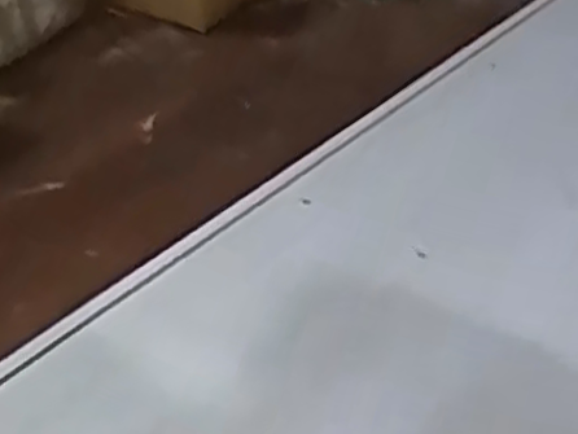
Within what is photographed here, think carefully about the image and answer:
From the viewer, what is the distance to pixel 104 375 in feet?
1.733

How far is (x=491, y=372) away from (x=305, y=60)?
63.6cm

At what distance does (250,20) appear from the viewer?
1.205 metres

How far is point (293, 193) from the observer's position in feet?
2.228

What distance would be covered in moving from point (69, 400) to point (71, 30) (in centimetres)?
68.2

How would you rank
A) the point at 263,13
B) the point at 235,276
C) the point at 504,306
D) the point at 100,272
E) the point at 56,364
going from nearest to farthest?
the point at 56,364, the point at 235,276, the point at 100,272, the point at 504,306, the point at 263,13

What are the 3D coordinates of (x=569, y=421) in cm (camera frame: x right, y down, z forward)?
(15.7, 11.5, 52.8)

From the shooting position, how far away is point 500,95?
2.900 feet

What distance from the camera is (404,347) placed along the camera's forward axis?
22.43 inches

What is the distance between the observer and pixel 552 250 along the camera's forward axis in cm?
98.1

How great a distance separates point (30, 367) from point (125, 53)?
1.755ft

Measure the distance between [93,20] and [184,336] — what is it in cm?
63.9

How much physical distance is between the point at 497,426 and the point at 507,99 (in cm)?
43.4

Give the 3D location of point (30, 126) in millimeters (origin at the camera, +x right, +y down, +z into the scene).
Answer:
(-239, -83, 887)

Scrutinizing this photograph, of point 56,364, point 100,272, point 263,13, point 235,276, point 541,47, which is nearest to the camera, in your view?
point 56,364

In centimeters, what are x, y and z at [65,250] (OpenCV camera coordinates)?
(-18.4, 2.8, 78.1)

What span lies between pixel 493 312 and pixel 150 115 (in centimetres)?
40.1

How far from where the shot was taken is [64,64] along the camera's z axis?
105.9cm

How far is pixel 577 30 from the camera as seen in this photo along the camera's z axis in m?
0.916

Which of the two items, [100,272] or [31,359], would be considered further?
[100,272]

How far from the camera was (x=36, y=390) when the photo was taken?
513 mm

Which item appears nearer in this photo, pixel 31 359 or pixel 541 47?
pixel 31 359
